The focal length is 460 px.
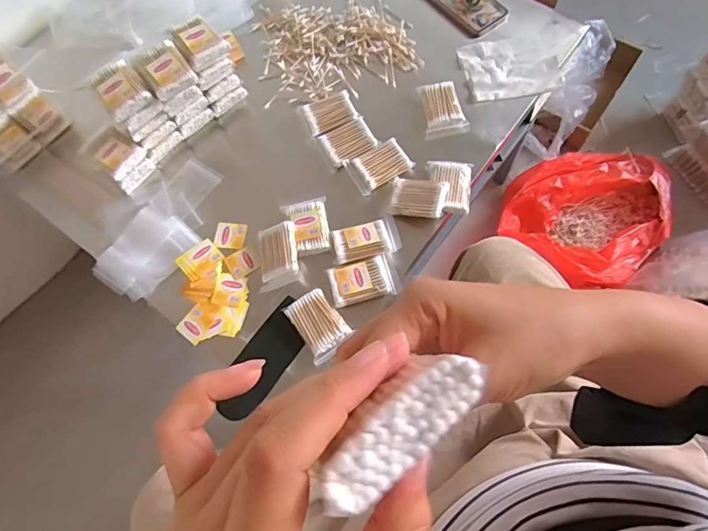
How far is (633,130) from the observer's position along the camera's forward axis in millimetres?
1164

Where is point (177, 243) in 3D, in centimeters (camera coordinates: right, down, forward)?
(-24.6, -3.1, 65.3)

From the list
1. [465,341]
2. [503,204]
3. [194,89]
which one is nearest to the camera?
[465,341]

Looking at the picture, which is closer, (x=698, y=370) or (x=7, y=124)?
(x=698, y=370)

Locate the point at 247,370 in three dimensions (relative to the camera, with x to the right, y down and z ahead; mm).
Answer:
(-42, 42, 184)

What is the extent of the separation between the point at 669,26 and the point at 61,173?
147.1cm

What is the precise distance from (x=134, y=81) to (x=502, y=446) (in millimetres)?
621

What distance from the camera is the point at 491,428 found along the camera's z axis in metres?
0.455

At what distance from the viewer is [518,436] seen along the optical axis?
0.409 m

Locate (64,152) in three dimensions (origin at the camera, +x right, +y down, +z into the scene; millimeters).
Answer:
(-463, -182, 754)

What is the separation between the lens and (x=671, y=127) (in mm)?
1113

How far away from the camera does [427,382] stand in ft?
0.460

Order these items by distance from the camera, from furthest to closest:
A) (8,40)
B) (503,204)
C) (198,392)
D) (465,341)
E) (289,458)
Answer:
1. (503,204)
2. (8,40)
3. (465,341)
4. (198,392)
5. (289,458)

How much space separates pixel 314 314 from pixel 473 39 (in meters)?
0.521

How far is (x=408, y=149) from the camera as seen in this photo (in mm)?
685

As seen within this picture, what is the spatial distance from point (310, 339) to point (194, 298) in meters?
0.170

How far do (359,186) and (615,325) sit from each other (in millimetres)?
487

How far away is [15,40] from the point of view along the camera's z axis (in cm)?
74.0

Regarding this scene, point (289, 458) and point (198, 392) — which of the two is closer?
point (289, 458)

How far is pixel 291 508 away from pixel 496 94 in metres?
0.715

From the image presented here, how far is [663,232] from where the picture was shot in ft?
3.275

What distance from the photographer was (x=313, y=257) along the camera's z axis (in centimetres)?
64.0

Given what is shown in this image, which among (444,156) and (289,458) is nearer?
(289,458)
